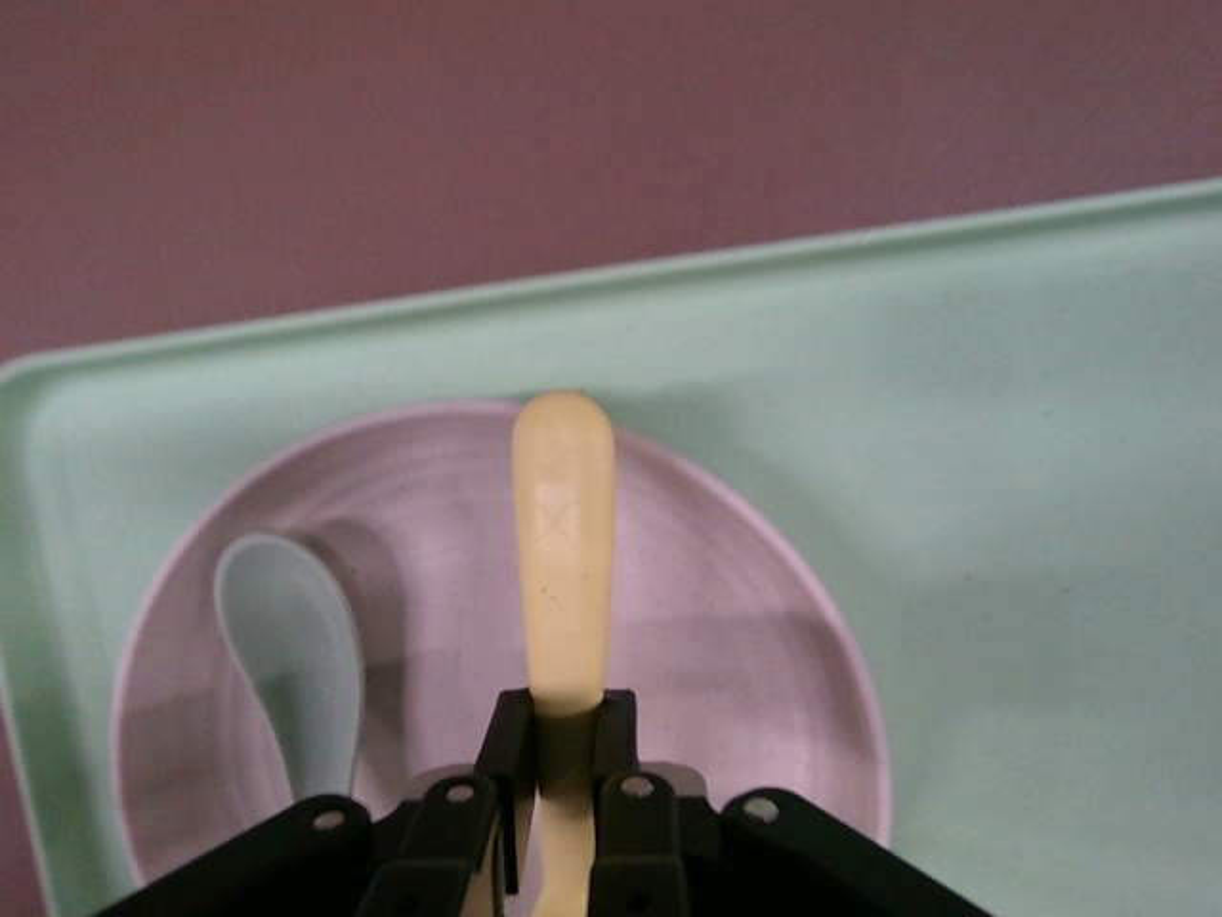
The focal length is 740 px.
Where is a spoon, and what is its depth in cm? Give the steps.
Location: (281, 606)
Edge pixels: (250, 535), (353, 775)
Span in pixels = √((353 − 250)² + (775 − 535)²) = 261 px
Real span ≈ 6.9 cm
Depth = focal length × real span ÷ span in pixels = 740 × 6.9 ÷ 261 = 19.6 cm
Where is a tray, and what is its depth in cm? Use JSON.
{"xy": [969, 409], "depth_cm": 18.7}
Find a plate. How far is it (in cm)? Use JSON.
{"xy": [736, 654], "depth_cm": 19.7}
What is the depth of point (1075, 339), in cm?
18.3
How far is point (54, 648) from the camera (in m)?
0.218
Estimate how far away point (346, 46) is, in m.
0.194
